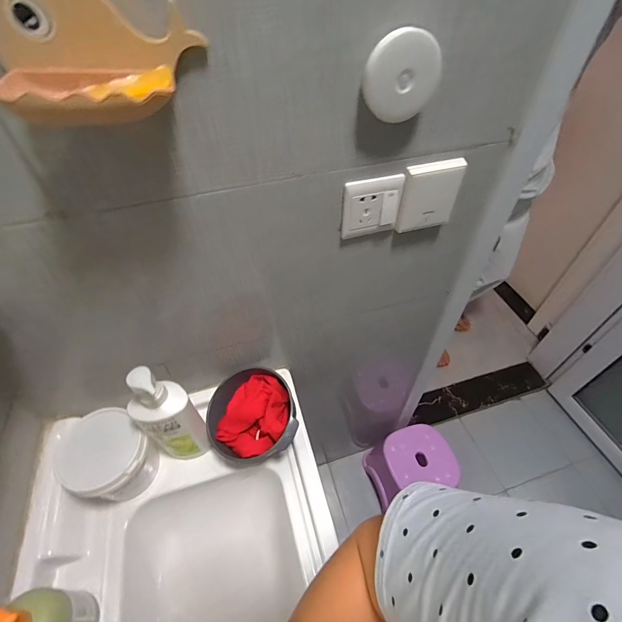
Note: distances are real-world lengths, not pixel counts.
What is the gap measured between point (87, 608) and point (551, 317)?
6.096 ft

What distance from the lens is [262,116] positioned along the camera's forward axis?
1.157ft

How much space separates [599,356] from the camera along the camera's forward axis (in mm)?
1258

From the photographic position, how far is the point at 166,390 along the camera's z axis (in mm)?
509

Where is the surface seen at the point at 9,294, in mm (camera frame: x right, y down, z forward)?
(-374, -20, 418)

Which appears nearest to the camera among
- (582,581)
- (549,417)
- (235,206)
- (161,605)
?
(582,581)

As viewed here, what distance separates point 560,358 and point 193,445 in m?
1.511

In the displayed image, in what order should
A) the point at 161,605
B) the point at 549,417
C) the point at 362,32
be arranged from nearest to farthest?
the point at 362,32 < the point at 161,605 < the point at 549,417

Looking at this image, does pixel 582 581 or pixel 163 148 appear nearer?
pixel 582 581

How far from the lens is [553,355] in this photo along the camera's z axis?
1.449m

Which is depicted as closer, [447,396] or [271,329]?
[271,329]

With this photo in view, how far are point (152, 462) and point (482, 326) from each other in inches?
63.57

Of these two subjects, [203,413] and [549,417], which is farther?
[549,417]

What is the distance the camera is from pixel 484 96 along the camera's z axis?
0.411 meters

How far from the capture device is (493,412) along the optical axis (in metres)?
1.472

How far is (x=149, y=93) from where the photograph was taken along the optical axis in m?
0.248

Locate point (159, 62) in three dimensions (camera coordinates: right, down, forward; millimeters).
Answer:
(-130, -212, 288)

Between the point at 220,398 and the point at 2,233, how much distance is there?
0.409m

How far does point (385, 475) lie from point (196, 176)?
109.9 cm

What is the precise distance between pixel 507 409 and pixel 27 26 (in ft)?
5.737

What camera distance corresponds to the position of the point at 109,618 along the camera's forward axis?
0.492m

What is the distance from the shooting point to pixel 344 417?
1455 mm

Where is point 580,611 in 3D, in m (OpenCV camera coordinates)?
(0.097, 0.108, 0.122)
